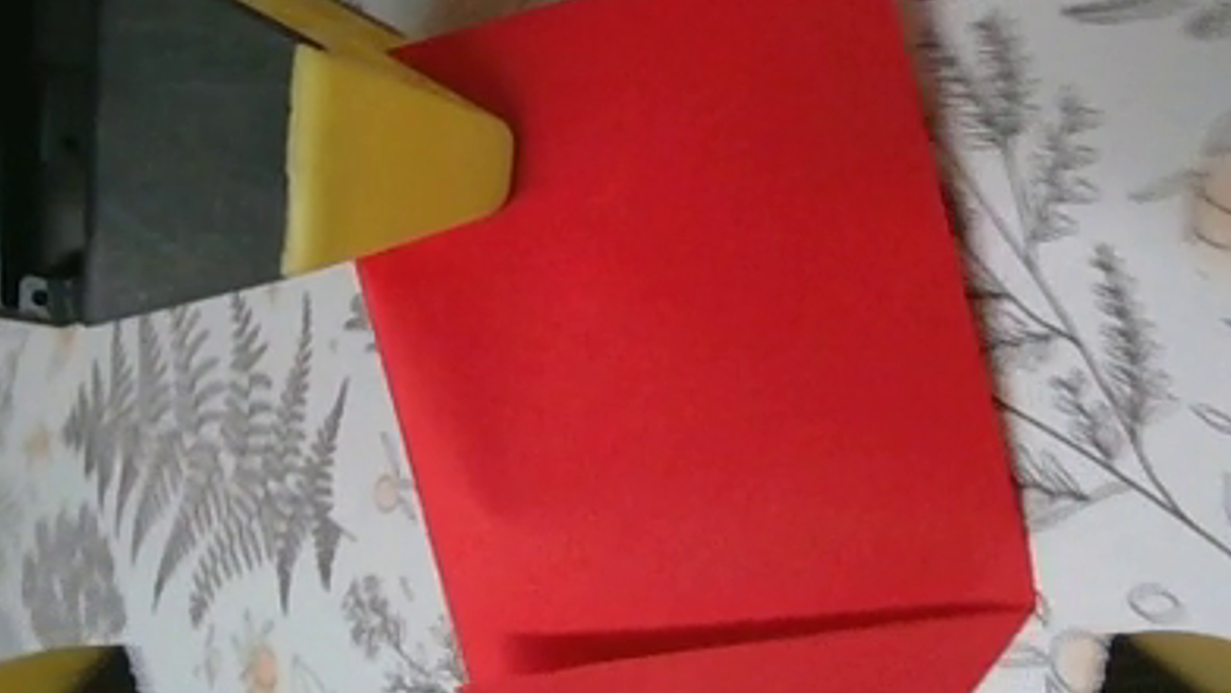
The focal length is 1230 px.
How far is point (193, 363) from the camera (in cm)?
34.5
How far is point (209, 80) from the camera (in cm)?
18.0
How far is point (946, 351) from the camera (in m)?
0.184
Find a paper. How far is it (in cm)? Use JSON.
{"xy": [697, 404], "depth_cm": 19.6}
